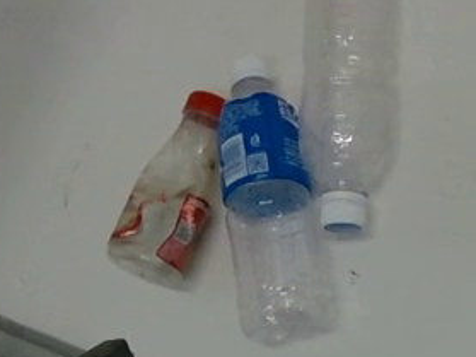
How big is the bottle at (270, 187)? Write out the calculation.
Actual size: about 20.9 cm
Edge pixels: (253, 57), (290, 339)
Size in pixels = sqrt((290 - 253)^2 + (339 - 57)^2) = 284 px
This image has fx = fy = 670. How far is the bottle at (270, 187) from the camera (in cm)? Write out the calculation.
Depth = focal length * actual size / size in pixels = 670 * 20.9 / 284 = 49.3 cm
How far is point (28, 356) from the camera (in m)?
0.581
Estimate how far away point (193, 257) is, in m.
0.523
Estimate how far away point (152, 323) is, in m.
0.527
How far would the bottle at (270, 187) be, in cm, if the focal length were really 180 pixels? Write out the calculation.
Depth = focal length * actual size / size in pixels = 180 * 20.9 / 284 = 13.2 cm
